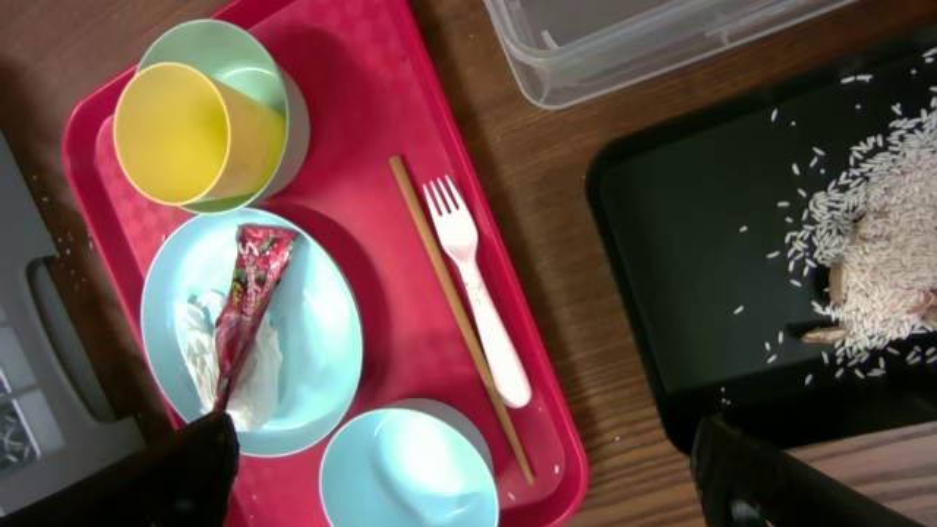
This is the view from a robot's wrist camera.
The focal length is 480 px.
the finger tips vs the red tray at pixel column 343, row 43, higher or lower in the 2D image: Lower.
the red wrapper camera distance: 33.6 cm.
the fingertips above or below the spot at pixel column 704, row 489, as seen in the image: Above.
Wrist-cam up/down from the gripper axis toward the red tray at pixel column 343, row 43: Up.
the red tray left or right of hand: Left.
